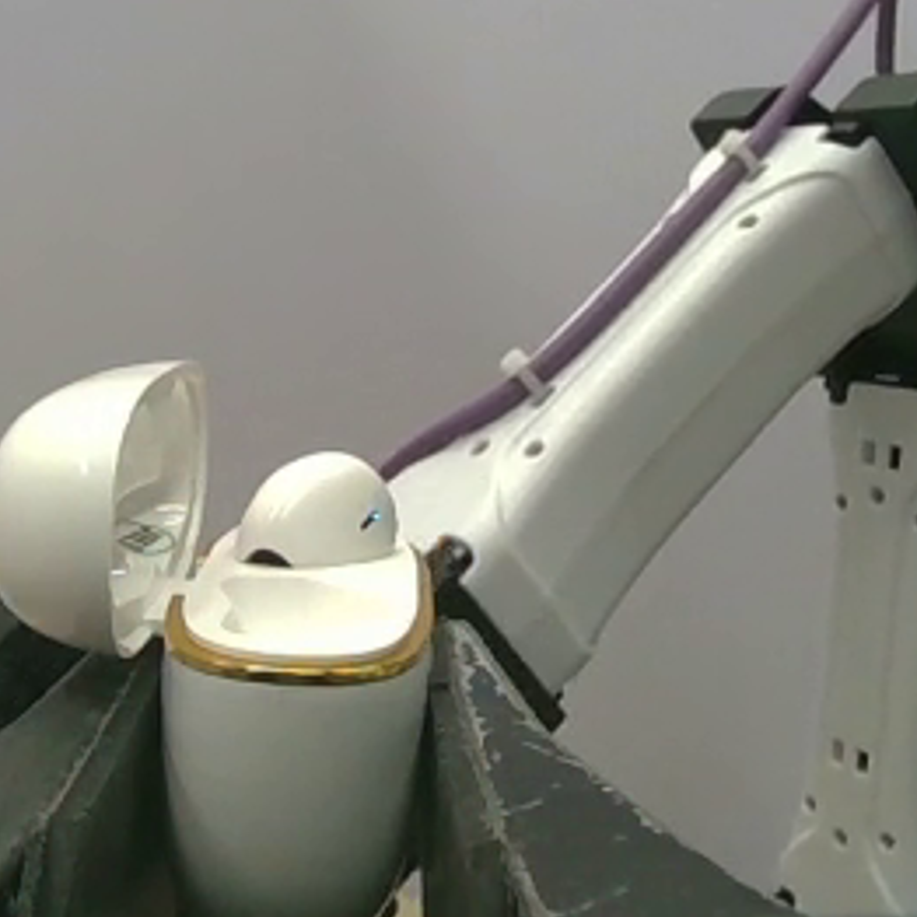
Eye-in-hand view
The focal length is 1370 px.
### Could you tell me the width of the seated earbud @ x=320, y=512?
0.014 meters wide.

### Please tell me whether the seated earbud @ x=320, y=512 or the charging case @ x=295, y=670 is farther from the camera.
The seated earbud lies farther out.

